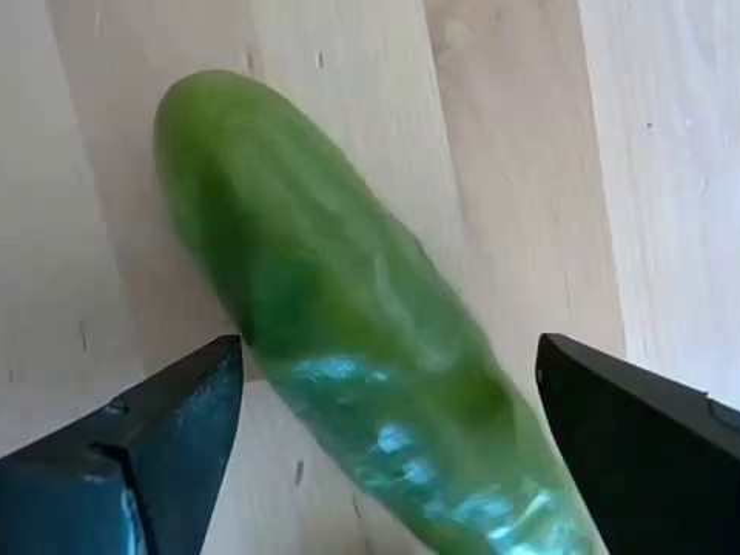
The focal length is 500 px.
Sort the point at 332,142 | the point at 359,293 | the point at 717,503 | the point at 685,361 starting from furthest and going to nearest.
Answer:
the point at 685,361, the point at 332,142, the point at 359,293, the point at 717,503

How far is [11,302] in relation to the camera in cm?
11.5

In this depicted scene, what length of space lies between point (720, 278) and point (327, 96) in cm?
14.2

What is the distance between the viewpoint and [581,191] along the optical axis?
0.155 metres

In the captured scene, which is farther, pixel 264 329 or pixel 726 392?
pixel 726 392

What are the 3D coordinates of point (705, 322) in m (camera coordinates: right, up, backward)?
(0.111, -0.015, -0.173)

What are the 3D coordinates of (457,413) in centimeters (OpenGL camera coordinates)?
(1.9, -3.1, -11.4)

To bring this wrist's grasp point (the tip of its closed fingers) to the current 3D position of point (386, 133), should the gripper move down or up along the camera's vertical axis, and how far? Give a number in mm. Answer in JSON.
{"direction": "up", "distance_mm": 58}

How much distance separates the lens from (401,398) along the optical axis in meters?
0.110

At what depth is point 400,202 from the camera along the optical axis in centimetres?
14.0

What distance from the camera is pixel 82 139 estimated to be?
4.58 inches

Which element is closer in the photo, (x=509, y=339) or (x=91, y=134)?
(x=91, y=134)

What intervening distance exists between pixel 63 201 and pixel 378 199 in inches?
3.13

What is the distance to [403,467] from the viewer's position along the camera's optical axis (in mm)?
113

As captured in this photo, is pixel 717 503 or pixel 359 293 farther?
pixel 359 293

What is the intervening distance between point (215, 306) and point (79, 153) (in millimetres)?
50

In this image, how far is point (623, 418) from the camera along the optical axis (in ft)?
0.266

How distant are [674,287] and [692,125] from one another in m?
0.052

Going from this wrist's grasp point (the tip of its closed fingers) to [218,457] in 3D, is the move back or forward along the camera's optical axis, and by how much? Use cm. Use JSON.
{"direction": "back", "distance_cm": 2.2}

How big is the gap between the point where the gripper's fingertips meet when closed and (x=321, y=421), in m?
0.021

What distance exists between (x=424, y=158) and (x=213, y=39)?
2.48 inches

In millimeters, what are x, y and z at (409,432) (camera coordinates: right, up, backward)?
(8, -34, -111)

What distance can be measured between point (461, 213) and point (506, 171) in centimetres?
1.8

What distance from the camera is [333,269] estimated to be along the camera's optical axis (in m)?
0.106

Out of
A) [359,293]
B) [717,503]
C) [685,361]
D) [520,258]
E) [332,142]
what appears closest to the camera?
[717,503]

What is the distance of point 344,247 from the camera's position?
10.8cm

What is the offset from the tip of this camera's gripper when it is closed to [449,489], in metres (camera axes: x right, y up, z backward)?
(0.014, -0.030, -0.005)
